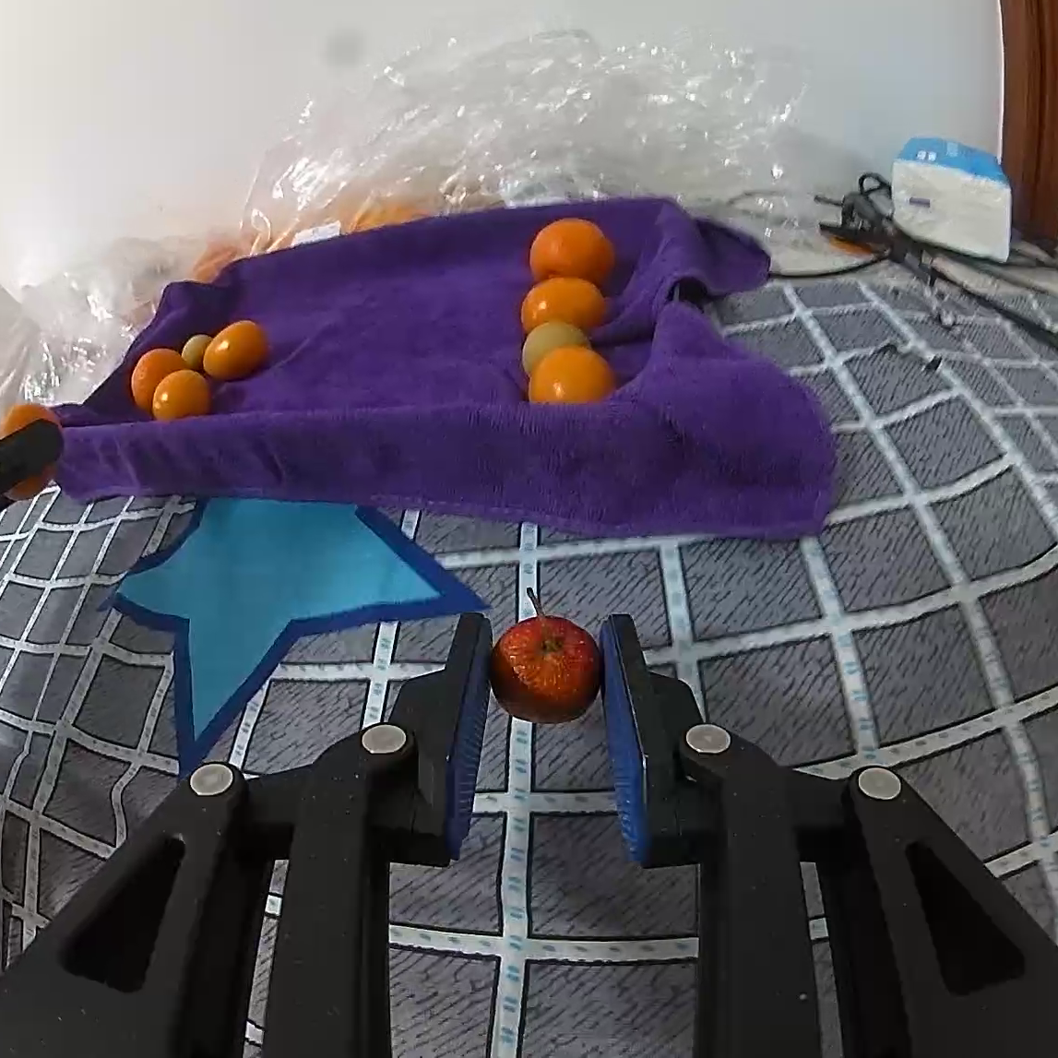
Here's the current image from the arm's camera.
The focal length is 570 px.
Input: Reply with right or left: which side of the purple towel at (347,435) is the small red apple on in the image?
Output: right
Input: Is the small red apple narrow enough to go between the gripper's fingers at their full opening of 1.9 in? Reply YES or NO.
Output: YES
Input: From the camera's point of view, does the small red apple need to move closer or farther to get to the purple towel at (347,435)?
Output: farther
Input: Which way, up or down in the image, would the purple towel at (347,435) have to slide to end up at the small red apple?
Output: down
